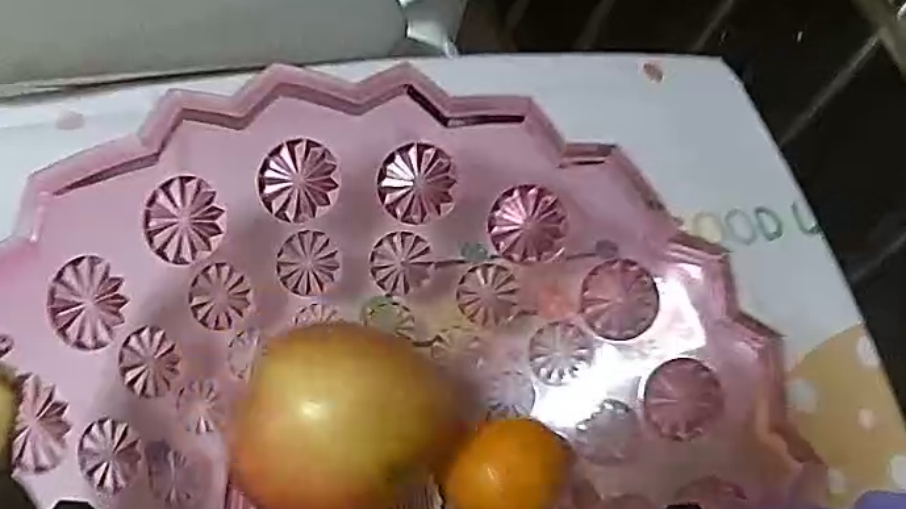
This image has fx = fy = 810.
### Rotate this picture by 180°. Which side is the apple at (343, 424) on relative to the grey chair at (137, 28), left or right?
Left

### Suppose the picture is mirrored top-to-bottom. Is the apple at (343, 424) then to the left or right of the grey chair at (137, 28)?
Right

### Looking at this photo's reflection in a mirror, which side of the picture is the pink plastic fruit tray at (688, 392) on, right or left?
Left

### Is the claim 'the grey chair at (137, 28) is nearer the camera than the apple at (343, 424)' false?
Yes

